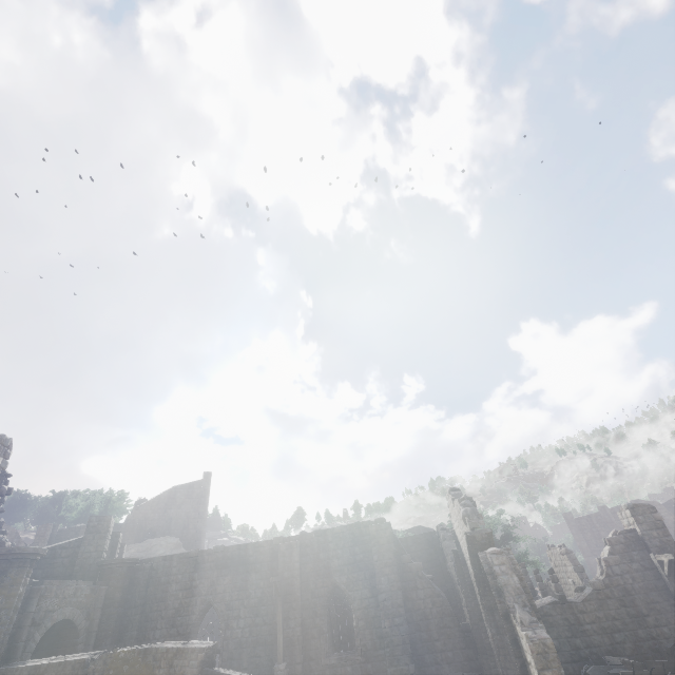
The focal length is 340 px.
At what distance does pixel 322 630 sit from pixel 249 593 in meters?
4.60

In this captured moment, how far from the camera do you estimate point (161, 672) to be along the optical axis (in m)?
10.7

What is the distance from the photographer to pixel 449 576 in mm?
24203

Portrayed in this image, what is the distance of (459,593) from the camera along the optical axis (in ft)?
72.2

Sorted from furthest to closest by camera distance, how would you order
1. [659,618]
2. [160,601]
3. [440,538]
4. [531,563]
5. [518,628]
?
[531,563]
[440,538]
[160,601]
[659,618]
[518,628]

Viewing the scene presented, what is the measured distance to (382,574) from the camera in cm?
1861

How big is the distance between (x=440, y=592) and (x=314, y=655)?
7.27m

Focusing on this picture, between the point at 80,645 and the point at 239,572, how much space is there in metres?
8.11

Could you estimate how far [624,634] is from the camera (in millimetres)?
15867

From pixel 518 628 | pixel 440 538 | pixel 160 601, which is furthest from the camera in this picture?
pixel 440 538

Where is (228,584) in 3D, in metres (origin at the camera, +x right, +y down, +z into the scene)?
(-6.45, 14.61, 19.94)

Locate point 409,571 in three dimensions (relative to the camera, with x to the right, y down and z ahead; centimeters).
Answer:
(401, 1296, 1872)

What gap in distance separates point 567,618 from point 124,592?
79.8 feet

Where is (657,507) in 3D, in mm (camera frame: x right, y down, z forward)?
(45466, 24193, 47938)

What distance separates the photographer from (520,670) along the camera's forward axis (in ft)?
29.1

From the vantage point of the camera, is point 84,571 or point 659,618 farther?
point 84,571

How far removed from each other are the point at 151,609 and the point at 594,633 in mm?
23626

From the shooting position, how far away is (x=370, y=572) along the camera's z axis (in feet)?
62.4

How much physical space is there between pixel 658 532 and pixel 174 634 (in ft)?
87.6

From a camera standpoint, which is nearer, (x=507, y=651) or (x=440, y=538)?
(x=507, y=651)

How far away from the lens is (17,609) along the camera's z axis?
14.5 meters

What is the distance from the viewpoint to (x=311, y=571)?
771 inches

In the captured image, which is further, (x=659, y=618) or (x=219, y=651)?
(x=659, y=618)
